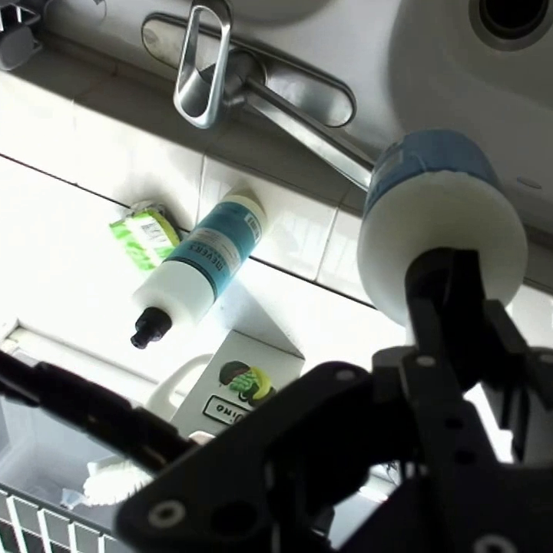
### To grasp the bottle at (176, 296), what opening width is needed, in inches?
2.3 inches

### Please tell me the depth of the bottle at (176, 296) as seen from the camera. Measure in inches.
19.1 inches

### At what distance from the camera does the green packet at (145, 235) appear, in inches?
25.6 inches

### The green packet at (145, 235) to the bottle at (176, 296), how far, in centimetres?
19.6 centimetres

